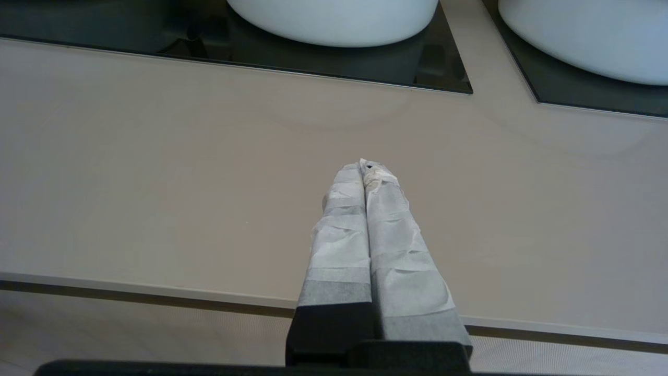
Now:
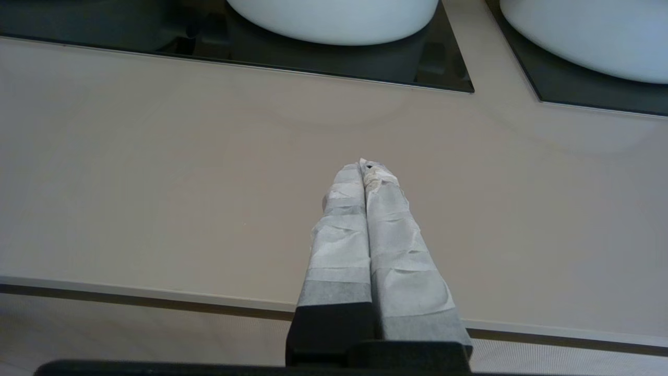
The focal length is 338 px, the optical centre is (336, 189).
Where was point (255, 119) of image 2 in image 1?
[256, 120]
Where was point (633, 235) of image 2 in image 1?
[631, 234]
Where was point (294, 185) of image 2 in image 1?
[295, 184]
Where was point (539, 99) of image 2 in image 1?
[537, 100]
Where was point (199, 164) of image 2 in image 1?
[200, 164]
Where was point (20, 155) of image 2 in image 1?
[23, 155]
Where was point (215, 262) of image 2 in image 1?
[216, 260]
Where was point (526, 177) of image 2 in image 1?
[525, 177]
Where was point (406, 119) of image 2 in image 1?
[405, 119]
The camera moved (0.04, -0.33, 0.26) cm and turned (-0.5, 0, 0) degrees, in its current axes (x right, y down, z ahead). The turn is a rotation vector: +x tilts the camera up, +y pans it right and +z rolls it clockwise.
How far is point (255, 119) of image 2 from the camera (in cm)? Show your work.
Same point in image 1: (256, 120)
Lens distortion: small
Corrected for the turn = (256, 120) rotated by (0.5, 0, 0) degrees = (256, 117)
Shift in y = 117 - 119 = -2 px, too small to triangulate
Estimated depth ≈ 35.4 cm
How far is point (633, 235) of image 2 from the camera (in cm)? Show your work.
Same point in image 1: (631, 234)
Lens distortion: small
Corrected for the turn = (631, 234) rotated by (0.5, 0, 0) degrees = (631, 231)
Shift in y = 231 - 235 = -4 px, too small to triangulate
Estimated depth ≈ 29.6 cm
